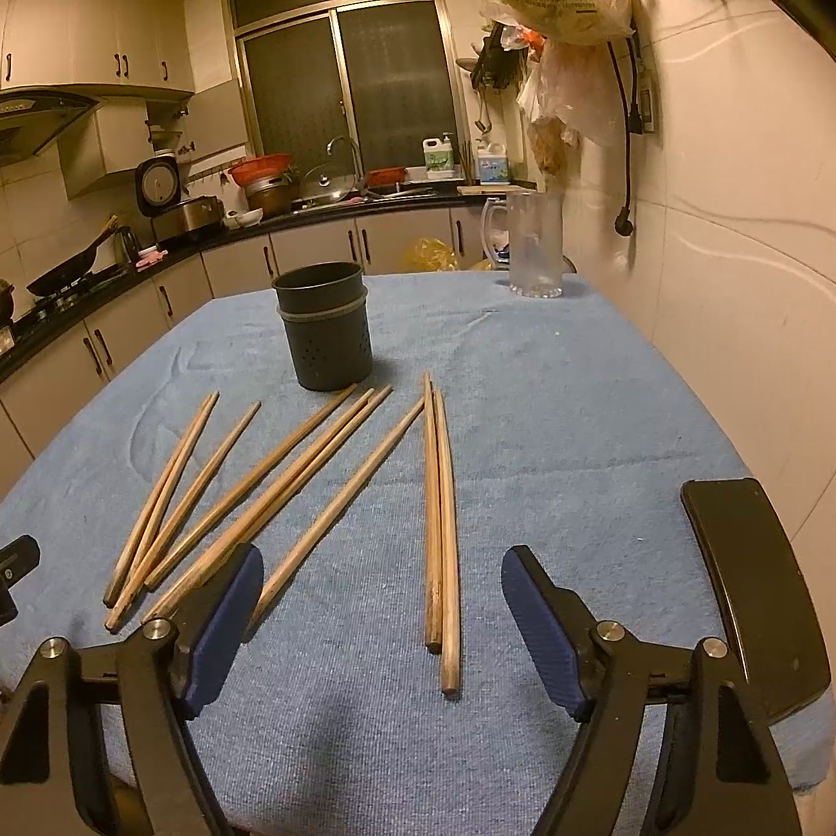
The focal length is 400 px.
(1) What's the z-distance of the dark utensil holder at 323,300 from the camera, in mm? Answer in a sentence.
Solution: The camera is separated from the dark utensil holder at 323,300 by 297 mm.
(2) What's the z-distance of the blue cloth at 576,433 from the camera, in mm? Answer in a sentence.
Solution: The camera is separated from the blue cloth at 576,433 by 264 mm.
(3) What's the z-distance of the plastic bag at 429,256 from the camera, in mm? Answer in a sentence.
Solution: The camera is separated from the plastic bag at 429,256 by 791 mm.
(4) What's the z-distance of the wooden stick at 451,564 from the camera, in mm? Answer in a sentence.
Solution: The camera is separated from the wooden stick at 451,564 by 190 mm.
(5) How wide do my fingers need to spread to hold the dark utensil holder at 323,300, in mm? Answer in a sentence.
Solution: To grasp the dark utensil holder at 323,300, the gripper must open about 70 mm.
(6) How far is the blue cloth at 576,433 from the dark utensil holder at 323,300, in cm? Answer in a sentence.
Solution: Between the blue cloth at 576,433 and the dark utensil holder at 323,300, the distance is 21.9 cm.
